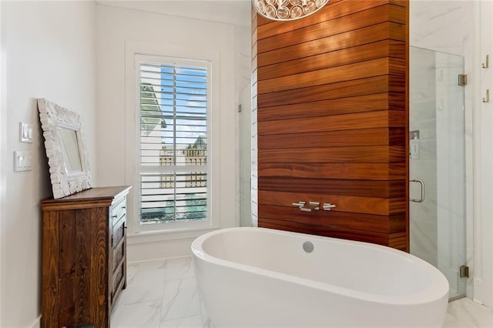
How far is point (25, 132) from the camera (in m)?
1.469
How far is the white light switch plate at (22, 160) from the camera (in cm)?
143.5
